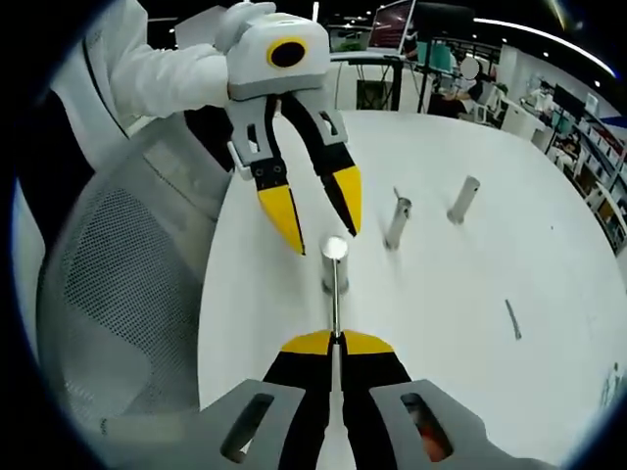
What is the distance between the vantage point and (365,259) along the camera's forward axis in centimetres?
21.0

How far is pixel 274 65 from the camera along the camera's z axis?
0.10 m

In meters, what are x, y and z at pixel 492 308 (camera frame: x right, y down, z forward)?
(0.178, 0.073, 0.162)

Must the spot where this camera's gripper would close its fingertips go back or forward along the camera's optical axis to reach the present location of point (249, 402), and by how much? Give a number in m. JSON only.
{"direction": "back", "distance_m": 0.081}

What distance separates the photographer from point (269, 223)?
0.25 meters

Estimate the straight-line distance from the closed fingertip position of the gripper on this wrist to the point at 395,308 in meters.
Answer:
0.08

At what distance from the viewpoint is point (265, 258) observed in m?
0.22

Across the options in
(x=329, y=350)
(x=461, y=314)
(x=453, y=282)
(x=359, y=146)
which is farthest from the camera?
(x=359, y=146)

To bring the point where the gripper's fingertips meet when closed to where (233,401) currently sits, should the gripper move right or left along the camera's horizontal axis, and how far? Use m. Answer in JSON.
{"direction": "left", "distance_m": 0.031}

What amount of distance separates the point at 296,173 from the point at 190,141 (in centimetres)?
18.3

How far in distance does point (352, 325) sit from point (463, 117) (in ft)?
8.23

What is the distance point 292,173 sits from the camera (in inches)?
12.16

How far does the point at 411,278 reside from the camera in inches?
7.62

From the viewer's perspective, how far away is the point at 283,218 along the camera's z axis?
0.13 metres

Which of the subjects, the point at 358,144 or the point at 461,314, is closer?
the point at 461,314

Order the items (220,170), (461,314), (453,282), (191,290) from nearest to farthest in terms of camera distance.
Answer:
1. (461,314)
2. (453,282)
3. (191,290)
4. (220,170)

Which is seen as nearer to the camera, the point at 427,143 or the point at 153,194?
the point at 153,194

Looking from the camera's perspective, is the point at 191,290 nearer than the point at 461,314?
No

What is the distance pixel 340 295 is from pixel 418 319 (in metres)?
0.08

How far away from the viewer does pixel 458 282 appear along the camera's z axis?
18.6 cm

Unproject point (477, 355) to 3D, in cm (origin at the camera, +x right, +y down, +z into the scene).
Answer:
(14.4, 11.0, 13.6)

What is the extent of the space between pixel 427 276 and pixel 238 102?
0.23 meters

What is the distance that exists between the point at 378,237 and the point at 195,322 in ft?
0.78

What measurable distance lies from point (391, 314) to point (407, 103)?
6.694 ft

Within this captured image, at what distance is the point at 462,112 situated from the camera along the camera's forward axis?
157.9cm

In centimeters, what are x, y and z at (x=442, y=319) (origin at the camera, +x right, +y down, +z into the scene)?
(10.9, 7.4, 16.5)

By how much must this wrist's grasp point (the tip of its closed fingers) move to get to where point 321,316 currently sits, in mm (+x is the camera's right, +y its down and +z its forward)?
(-7, 6, 51)
